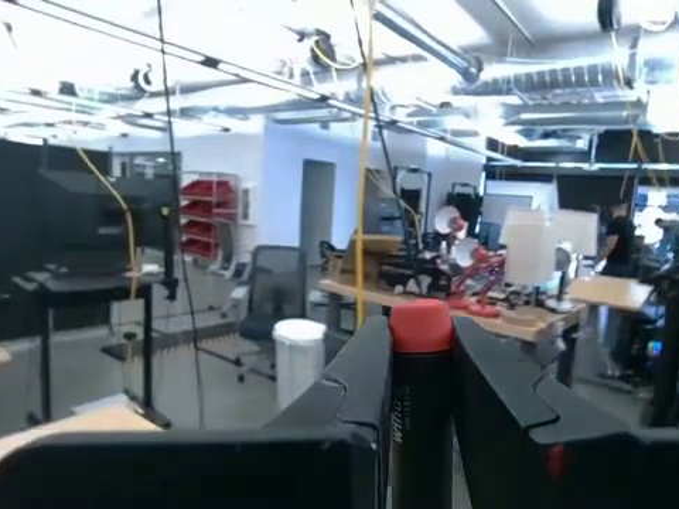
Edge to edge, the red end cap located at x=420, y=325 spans 1.3 centimeters.
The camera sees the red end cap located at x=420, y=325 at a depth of 9.4 centimeters.
